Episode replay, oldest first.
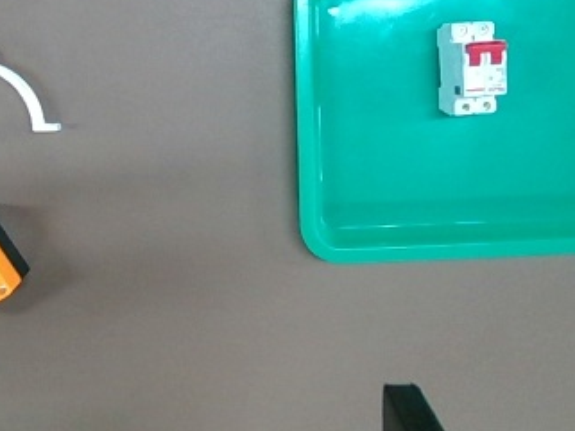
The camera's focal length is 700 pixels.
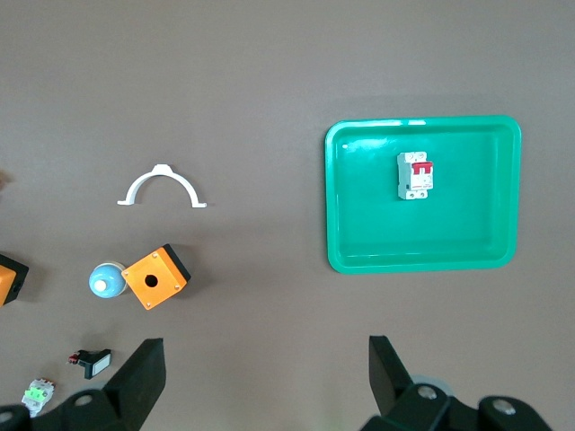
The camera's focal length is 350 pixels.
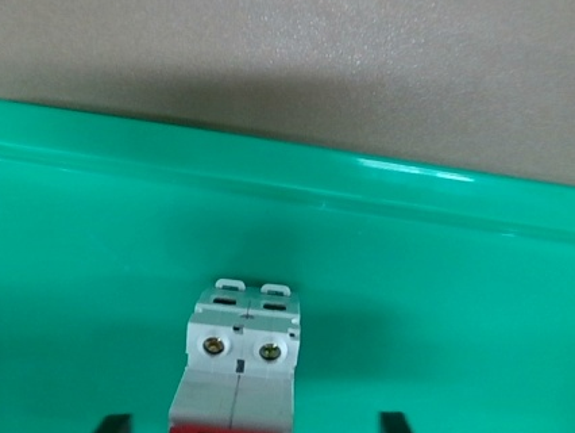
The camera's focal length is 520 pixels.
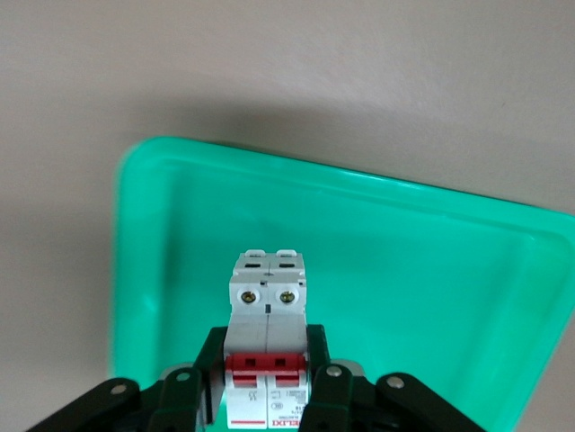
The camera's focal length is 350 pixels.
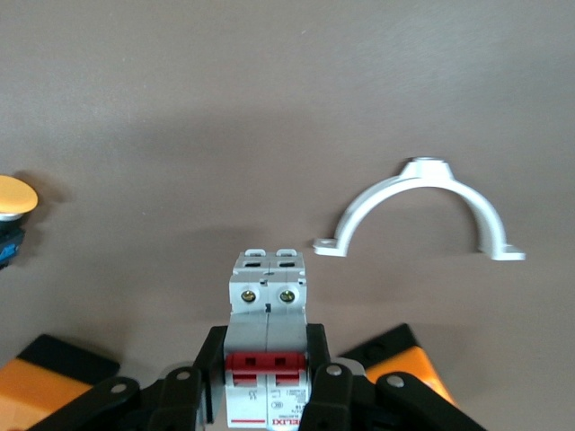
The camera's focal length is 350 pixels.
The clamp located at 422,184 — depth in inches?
~9.5 inches.

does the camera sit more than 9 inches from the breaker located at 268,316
No.

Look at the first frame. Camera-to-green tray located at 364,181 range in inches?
~25.3 inches.

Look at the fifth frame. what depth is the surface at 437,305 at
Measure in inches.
~11.4 inches.

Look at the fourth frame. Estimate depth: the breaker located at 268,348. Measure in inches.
~5.7 inches.

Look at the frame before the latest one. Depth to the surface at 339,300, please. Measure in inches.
~11.2 inches.

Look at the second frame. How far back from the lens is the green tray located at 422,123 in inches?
~22.7 inches.

